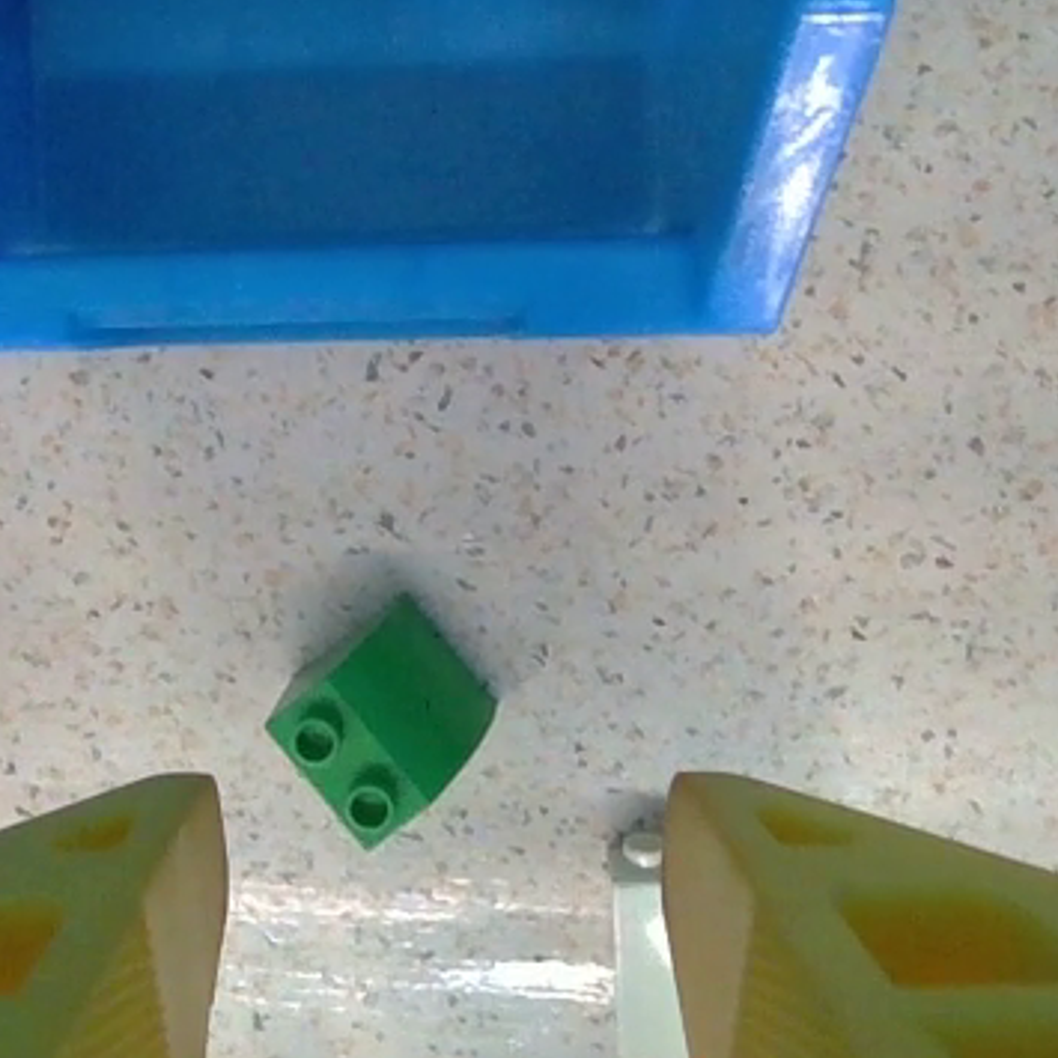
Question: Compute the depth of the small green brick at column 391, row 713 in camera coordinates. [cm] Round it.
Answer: 22 centimetres

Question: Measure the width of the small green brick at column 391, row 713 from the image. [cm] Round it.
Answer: 4 centimetres

